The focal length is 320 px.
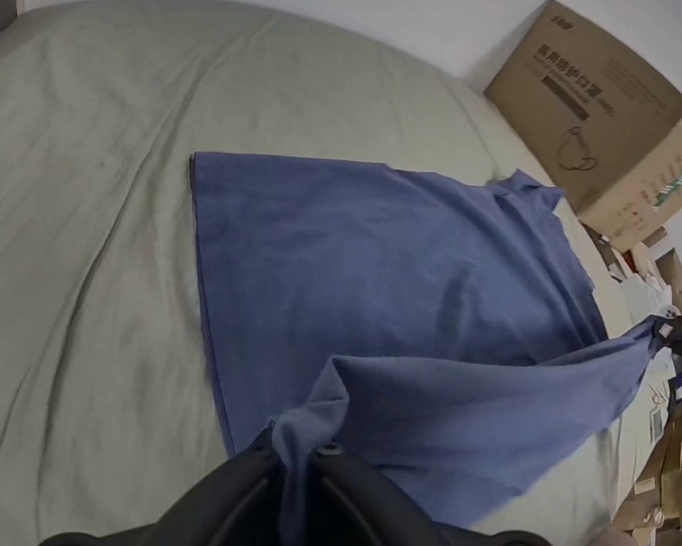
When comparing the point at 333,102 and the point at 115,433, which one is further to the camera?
the point at 333,102

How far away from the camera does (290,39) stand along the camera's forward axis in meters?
0.508

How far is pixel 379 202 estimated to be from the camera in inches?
11.69

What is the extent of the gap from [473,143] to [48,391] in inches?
26.71

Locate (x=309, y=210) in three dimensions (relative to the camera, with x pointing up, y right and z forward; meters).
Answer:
(0.052, -0.025, 0.257)

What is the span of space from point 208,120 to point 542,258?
0.451 metres

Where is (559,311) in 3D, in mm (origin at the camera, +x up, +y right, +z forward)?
(-41, 284, 348)

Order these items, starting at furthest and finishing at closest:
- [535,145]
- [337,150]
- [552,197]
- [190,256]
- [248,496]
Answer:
1. [535,145]
2. [552,197]
3. [337,150]
4. [190,256]
5. [248,496]

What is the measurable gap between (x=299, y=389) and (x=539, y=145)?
1011 millimetres

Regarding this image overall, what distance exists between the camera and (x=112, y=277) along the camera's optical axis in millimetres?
161

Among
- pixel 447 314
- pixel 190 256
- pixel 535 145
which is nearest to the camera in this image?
pixel 190 256

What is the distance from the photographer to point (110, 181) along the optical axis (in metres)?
0.195

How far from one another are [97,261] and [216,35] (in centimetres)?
48.3

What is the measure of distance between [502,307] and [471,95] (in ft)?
2.742

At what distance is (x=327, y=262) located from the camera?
0.774ft

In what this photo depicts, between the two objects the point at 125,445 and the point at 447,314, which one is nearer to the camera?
the point at 125,445

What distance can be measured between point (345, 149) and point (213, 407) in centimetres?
29.0

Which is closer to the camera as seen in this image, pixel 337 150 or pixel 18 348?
pixel 18 348

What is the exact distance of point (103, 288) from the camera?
0.155 m

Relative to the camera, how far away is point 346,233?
260 millimetres

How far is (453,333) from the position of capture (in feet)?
0.824

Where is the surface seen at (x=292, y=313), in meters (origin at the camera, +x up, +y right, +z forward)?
(-0.026, -0.031, 0.202)

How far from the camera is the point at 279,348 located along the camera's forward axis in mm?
186
